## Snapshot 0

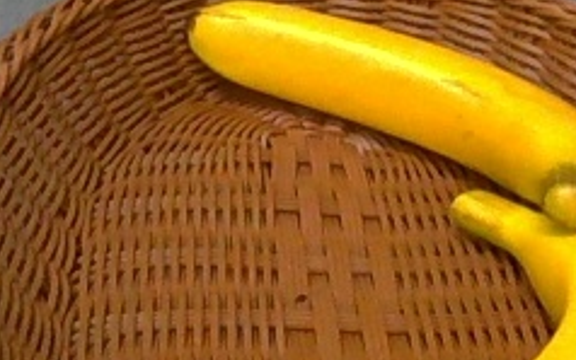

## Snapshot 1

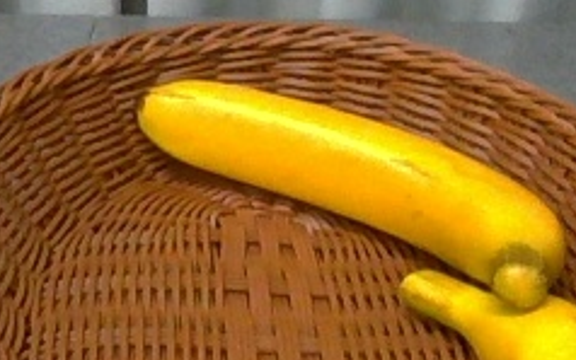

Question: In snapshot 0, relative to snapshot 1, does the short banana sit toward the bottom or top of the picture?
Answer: Top.

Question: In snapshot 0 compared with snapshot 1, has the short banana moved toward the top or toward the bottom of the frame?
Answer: Toward the top.

